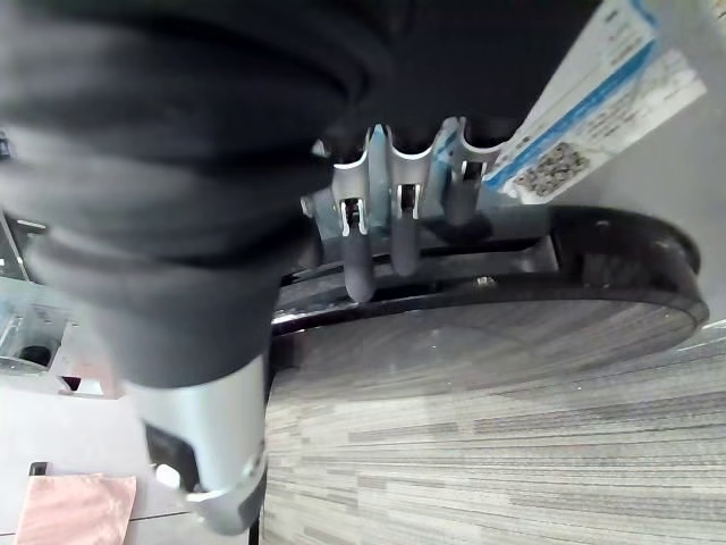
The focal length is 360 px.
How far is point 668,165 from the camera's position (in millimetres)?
249

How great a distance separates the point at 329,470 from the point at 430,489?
48.1cm

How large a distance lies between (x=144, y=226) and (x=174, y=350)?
26mm

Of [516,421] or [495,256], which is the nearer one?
[495,256]

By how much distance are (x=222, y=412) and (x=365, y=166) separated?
0.312ft

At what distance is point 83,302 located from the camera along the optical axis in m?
0.060

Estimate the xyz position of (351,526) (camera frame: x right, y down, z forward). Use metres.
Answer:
(0.016, 0.705, 1.073)

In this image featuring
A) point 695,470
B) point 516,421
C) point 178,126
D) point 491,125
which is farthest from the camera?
point 516,421

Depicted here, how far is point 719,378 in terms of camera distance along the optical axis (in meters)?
0.420

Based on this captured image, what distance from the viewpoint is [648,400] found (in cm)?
48.7

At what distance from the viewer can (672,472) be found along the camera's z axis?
45.6 cm

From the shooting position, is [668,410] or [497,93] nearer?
[497,93]

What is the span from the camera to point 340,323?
0.668 ft

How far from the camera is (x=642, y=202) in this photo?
0.274 metres

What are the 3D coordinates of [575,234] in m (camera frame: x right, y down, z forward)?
(0.132, -0.032, 0.207)

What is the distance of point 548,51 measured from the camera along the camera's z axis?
6.8cm

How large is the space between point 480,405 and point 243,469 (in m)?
0.726

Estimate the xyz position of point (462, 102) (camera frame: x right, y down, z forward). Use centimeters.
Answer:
(2.5, -4.1, 7.8)

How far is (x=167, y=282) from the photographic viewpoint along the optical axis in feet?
0.193

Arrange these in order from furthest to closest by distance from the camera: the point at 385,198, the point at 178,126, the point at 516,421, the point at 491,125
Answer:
the point at 516,421
the point at 385,198
the point at 491,125
the point at 178,126

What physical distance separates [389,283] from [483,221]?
66 millimetres

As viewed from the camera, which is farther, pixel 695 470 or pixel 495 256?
pixel 695 470

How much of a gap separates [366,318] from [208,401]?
129mm
